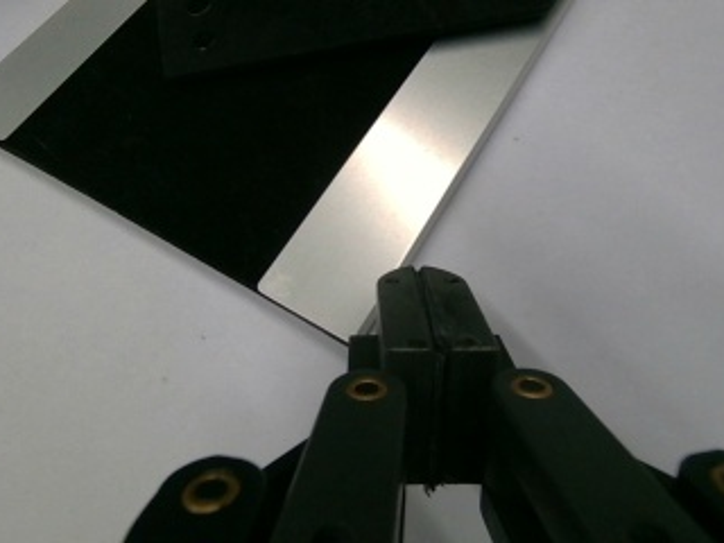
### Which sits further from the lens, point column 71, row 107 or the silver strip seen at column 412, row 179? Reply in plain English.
In terms of distance to the camera, between the silver strip seen at column 412, row 179 and point column 71, row 107 the larger belongs to point column 71, row 107.

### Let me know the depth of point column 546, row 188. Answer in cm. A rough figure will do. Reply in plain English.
Point column 546, row 188 appears at a camera distance of 14 centimetres.

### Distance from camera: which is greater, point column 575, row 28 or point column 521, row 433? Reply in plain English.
Out of point column 575, row 28 and point column 521, row 433, the one further from the camera is point column 575, row 28.

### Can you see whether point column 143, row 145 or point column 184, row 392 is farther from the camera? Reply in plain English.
Of point column 143, row 145 and point column 184, row 392, the camera is farther from point column 143, row 145.

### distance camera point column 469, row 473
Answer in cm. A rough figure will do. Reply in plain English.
The photo places point column 469, row 473 at a depth of 8 centimetres.

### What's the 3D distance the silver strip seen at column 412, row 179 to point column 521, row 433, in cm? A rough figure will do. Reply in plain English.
The 3D distance between the silver strip seen at column 412, row 179 and point column 521, row 433 comes to 9 centimetres.

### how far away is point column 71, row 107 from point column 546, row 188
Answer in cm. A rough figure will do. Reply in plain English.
Measured point to point, point column 546, row 188 and point column 71, row 107 are 15 centimetres apart.

